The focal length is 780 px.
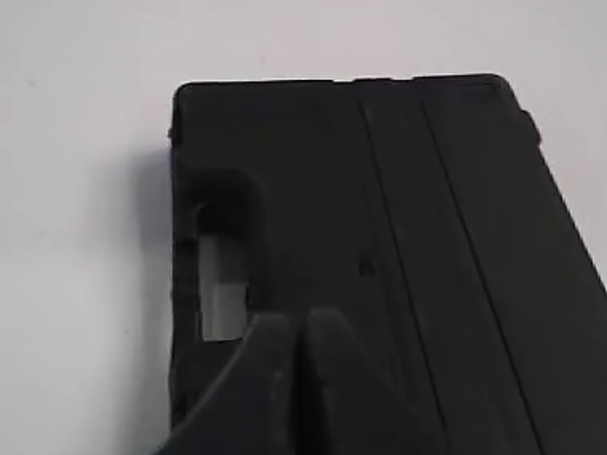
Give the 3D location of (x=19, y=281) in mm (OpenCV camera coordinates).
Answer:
(-161, 31, 447)

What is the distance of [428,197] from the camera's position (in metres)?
0.427

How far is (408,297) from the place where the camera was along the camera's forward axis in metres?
0.385

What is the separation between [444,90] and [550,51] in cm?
16.7

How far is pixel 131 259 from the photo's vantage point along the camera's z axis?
1.509 ft

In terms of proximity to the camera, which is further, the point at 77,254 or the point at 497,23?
the point at 497,23

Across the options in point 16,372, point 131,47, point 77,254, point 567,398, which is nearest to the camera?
point 567,398

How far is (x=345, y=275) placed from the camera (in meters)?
0.390

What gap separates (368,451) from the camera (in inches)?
3.09

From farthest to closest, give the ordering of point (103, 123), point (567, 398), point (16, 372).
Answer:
point (103, 123), point (16, 372), point (567, 398)

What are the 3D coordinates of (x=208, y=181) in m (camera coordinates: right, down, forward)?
(-0.053, -0.026, 0.432)

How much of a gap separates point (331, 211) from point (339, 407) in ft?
1.083

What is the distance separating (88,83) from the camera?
558mm

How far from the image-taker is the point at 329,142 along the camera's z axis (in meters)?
0.450

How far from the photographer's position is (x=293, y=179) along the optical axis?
1.412 feet

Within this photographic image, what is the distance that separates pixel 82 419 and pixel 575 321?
245 mm

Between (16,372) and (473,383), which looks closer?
(473,383)

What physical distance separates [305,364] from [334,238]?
30.6 centimetres

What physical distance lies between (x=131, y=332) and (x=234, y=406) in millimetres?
354

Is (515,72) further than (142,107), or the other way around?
(515,72)

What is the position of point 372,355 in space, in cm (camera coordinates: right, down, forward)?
(3.2, 5.8, 36.2)

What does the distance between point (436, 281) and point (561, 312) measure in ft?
0.197

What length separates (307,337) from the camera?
0.107 meters
